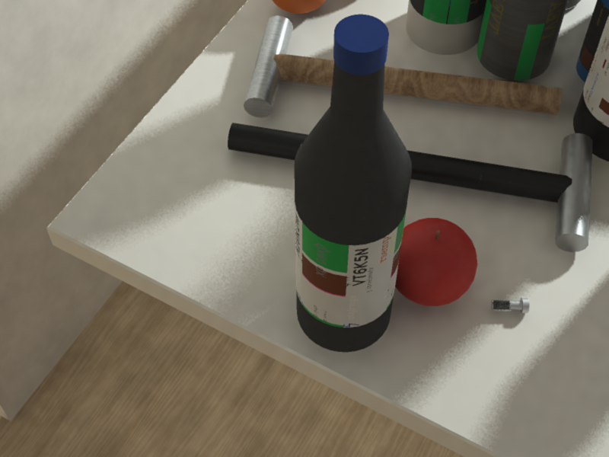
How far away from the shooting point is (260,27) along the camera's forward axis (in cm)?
94.9

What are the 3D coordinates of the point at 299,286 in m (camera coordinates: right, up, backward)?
(-0.004, -0.043, -0.703)

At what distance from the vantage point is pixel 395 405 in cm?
71.5

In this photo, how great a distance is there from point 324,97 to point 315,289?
10.83 inches

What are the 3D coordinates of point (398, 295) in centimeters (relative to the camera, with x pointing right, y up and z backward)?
(7.7, -5.4, -76.9)

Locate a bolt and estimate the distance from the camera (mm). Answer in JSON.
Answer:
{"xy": [511, 305], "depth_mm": 752}

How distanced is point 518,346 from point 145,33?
787mm

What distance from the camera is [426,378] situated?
0.73 meters

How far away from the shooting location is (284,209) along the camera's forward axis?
0.82 meters

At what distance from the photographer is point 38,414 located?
144.1cm

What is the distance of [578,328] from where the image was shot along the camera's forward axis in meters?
0.75

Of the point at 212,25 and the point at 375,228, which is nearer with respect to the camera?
the point at 375,228

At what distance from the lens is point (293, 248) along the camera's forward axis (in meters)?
0.80

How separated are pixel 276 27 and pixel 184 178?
184 mm

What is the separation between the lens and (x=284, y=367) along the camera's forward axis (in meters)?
1.49

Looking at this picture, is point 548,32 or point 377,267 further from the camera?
point 548,32

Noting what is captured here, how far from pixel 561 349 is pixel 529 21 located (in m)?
0.30

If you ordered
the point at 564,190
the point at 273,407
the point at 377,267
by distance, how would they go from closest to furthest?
the point at 377,267, the point at 564,190, the point at 273,407
